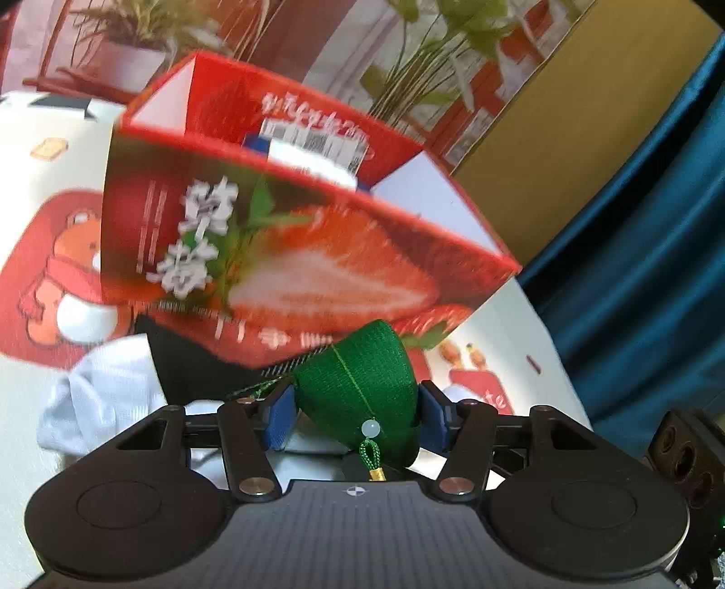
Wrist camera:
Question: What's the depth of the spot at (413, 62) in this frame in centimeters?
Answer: About 46.5 centimetres.

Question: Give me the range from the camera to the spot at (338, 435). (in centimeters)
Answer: About 13.5 centimetres.

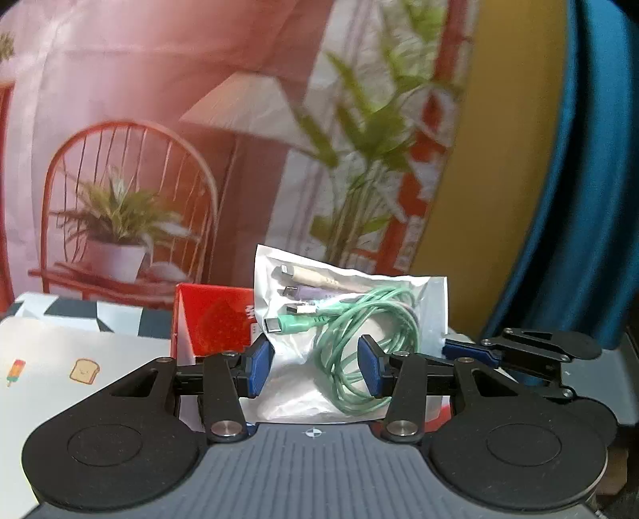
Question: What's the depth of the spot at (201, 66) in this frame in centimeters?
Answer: About 40.2 centimetres.

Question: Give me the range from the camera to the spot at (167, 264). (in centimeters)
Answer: About 53.3 centimetres.

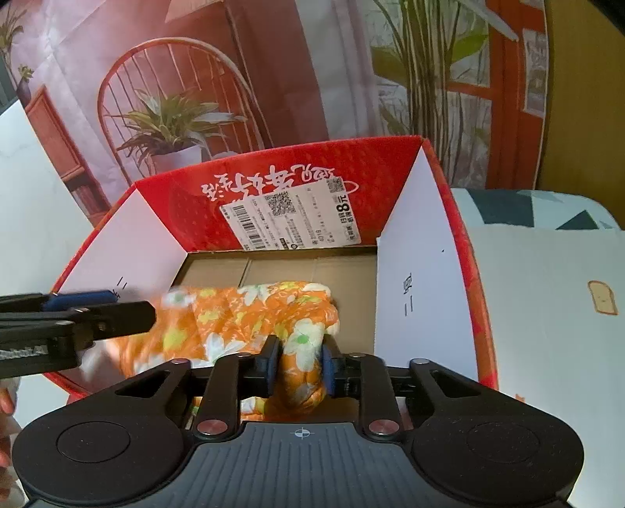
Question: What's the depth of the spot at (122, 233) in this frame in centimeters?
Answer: About 26.3 centimetres.

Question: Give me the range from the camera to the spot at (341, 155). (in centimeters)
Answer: About 21.8 centimetres.

